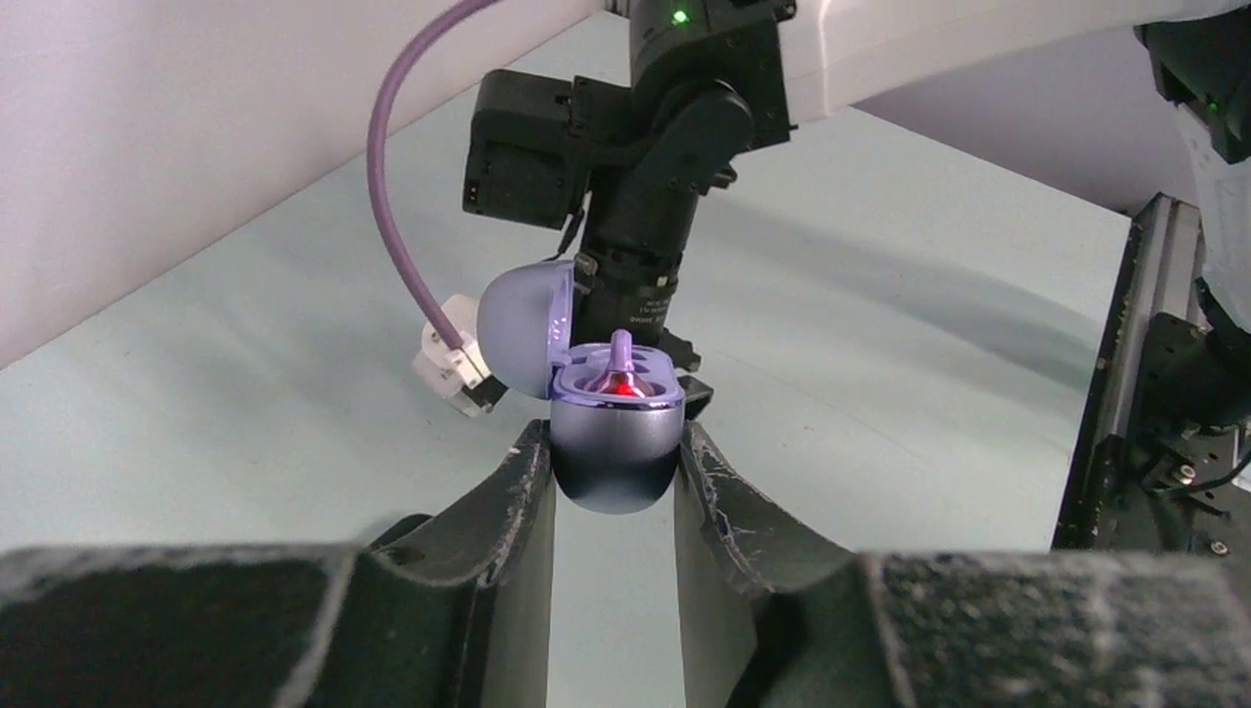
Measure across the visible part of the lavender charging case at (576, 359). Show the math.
Real size: about 5.3 cm
Endpoints: (522, 268), (659, 497)
Size in the image = sqrt((659 - 522)^2 + (497 - 268)^2) = 267 px
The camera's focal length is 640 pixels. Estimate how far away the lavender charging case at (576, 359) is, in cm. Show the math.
Distance from the camera = focal length * real size / size in the image = 640 * 5.3 / 267 = 12.7 cm
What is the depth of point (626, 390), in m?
0.122
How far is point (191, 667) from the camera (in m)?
0.030
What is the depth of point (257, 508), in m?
0.422
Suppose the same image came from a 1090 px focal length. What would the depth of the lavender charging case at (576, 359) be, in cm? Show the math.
Distance from the camera = focal length * real size / size in the image = 1090 * 5.3 / 267 = 21.6 cm
